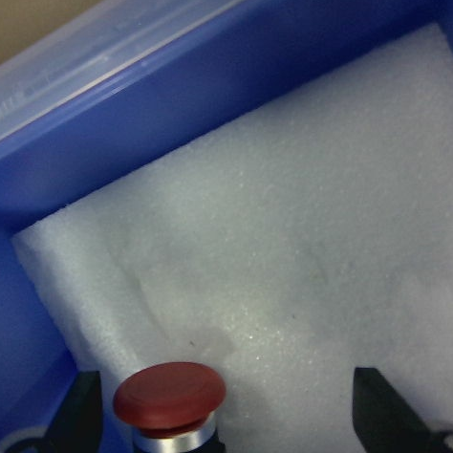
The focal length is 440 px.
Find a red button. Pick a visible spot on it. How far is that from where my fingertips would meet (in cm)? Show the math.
Where the fingertips would meet: pixel (224, 384), depth ≈ 16.0 cm
Red button: pixel (169, 396), depth ≈ 14.1 cm
Ahead = object depth − fingertip depth = 14.1 − 16.0 = -1.9 cm
Right of the fingertips ≈ -1.9 cm
Down from the fingertips ≈ -0.3 cm
Total distance = √(ahead² + right² + down²) = √((-1.9)² + (-1.9)² + (-0.3)²) = 2.7 cm
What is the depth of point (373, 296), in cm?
15.4
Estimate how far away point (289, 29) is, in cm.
12.4
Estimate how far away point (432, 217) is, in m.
0.147
